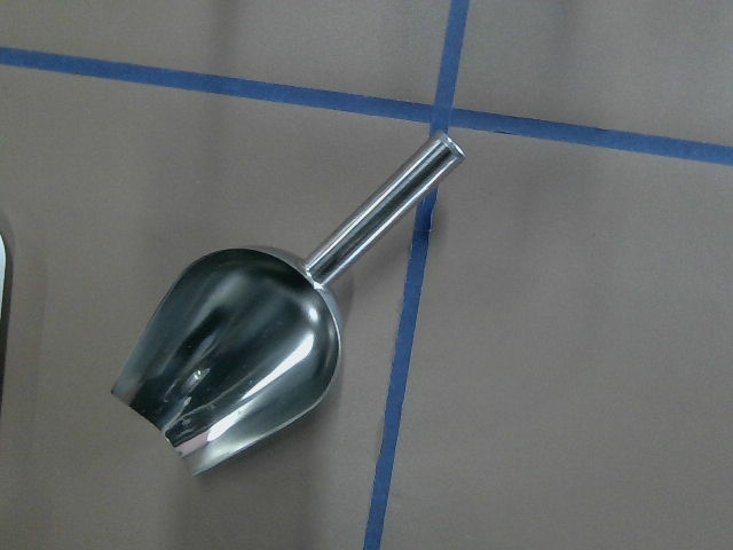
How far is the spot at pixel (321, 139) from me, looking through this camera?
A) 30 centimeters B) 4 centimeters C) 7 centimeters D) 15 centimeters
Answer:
A
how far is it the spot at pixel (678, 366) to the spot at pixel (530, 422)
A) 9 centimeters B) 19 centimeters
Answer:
A
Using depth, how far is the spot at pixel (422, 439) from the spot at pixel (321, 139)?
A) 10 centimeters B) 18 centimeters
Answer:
B
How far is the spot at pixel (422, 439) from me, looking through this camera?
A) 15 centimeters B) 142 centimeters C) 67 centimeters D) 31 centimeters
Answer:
D
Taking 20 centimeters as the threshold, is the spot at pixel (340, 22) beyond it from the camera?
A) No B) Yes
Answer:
B
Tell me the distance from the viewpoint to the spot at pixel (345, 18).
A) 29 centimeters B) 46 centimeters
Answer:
A
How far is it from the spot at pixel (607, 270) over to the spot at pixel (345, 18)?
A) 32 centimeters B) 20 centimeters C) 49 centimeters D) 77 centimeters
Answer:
B
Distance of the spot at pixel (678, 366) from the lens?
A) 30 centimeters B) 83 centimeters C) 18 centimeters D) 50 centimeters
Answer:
A
